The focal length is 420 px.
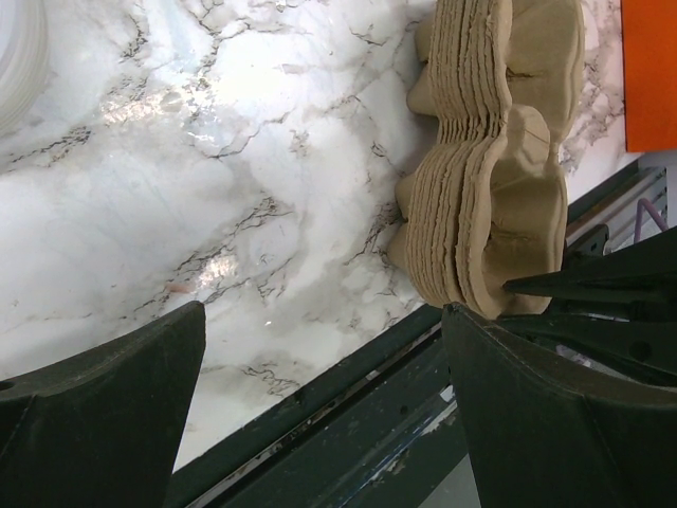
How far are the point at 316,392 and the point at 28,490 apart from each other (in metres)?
0.230

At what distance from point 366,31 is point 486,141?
0.111 metres

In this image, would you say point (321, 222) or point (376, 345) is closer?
point (321, 222)

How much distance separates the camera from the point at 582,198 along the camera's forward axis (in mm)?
485

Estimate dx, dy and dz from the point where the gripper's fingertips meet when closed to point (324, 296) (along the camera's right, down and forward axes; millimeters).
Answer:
(-5, 5, 117)

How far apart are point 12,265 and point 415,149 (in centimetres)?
24.6

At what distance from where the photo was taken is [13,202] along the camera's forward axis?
0.545 ft

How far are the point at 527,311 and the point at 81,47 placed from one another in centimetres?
25.8

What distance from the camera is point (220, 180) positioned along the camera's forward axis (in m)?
0.217

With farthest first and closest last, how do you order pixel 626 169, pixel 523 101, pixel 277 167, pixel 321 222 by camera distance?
pixel 626 169, pixel 523 101, pixel 321 222, pixel 277 167

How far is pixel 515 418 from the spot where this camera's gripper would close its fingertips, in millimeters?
76

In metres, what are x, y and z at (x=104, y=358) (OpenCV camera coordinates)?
(-0.053, 0.022, 0.092)

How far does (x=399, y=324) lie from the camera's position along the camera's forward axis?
31.7 centimetres

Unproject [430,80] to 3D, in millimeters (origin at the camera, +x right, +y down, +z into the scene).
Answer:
(53, -107, 248)

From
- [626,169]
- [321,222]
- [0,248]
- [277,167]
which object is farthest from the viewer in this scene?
[626,169]

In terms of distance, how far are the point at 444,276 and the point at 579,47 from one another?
180 mm

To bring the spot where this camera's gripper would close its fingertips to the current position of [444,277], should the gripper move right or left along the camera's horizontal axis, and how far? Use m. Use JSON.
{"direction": "right", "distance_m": 0.064}

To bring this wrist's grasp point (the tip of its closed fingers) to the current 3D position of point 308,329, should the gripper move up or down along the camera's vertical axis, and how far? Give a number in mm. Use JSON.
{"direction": "down", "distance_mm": 26}

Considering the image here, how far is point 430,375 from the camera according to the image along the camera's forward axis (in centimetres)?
34.0

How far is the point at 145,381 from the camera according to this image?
0.337 ft

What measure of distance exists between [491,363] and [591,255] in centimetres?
41.9

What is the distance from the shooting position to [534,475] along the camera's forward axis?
8.0 cm

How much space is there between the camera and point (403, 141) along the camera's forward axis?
29.4 cm

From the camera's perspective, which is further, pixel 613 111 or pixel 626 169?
pixel 626 169

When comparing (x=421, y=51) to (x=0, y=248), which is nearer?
(x=0, y=248)

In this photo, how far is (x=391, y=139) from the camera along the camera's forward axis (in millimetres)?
287

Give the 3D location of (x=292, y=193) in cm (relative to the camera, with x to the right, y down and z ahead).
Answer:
(-2.9, -3.9, 24.4)
